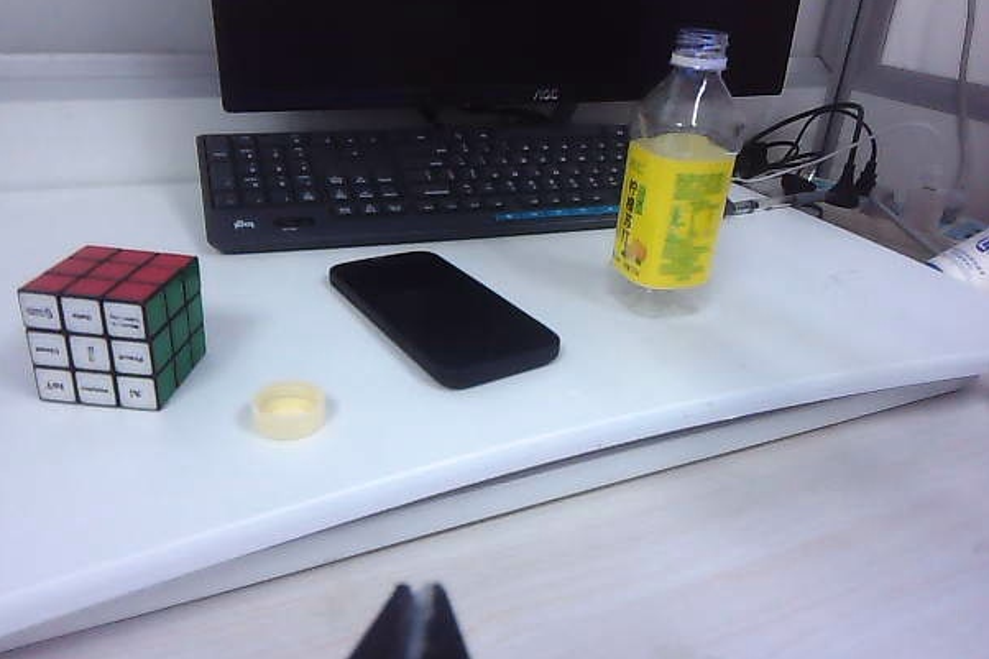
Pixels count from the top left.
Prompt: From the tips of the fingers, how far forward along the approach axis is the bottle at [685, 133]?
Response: 36.4cm.

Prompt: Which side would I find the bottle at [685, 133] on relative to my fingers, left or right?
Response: Right.

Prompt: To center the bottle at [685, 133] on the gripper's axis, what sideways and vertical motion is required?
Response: Right by 11.5cm, then down by 4.1cm.

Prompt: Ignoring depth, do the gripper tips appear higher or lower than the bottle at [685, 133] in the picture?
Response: Lower.

